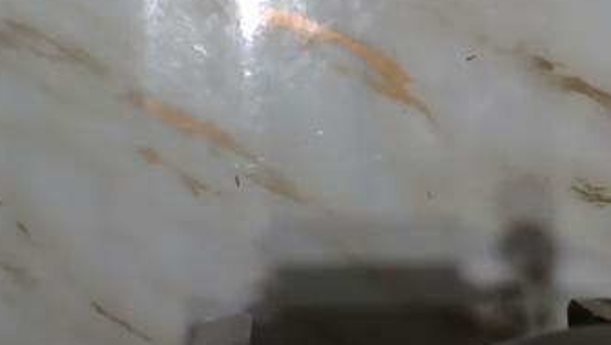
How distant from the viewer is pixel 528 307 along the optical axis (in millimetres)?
440

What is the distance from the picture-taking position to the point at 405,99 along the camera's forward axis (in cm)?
42.9

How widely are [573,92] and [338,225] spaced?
0.139 metres

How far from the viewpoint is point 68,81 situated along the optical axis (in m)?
0.420

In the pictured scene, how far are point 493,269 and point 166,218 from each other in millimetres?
172

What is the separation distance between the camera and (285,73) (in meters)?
0.425

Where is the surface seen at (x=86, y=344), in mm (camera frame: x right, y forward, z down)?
(-114, 430, 89)

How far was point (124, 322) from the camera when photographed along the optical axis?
43.0 centimetres

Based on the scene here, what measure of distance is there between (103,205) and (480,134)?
199 millimetres

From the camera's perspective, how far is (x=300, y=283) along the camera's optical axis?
433mm

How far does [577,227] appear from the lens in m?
0.438

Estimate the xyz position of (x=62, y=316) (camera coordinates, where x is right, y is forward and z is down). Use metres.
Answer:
(-0.126, 0.429, 0.075)

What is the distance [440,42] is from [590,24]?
7.7 centimetres

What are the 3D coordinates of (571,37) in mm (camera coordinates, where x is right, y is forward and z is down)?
(137, 431, -70)

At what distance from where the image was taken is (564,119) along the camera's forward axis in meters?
0.434

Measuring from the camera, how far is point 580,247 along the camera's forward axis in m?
0.439

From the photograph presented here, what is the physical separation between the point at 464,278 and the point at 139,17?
0.216 m

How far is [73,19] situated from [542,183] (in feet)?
0.842
